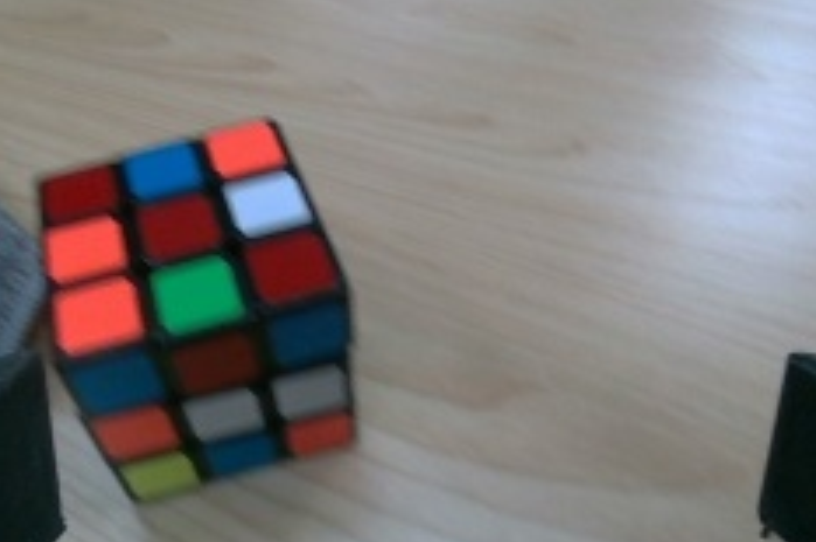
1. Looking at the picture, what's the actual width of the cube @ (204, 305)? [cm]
Width-wise, the cube @ (204, 305) comes in at 5.4 centimetres.
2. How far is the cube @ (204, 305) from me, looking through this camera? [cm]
From the viewpoint of this photo, the cube @ (204, 305) is 14.0 centimetres away.
